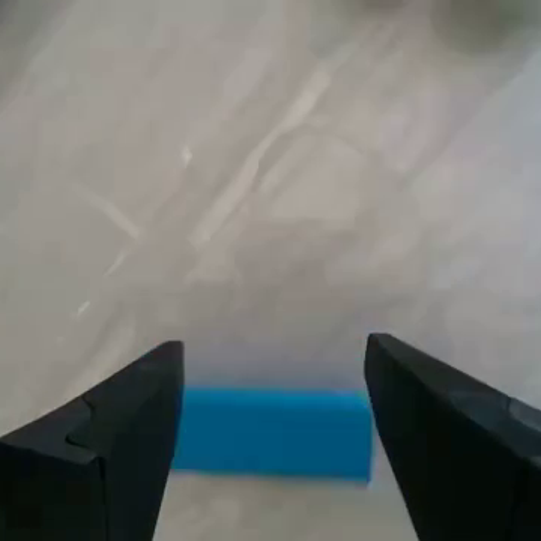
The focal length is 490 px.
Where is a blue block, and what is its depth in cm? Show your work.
Position in the image: (256, 430)
Edges: (271, 474), (276, 390)
Size in the image = √((276 - 271)² + (474 - 390)²) = 84 px
Actual size ≈ 2.5 cm
Depth = focal length · actual size / size in the image = 490 · 2.5 / 84 = 14.6 cm
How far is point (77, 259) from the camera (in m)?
0.163
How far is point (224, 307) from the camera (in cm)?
15.8
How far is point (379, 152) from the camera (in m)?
0.151
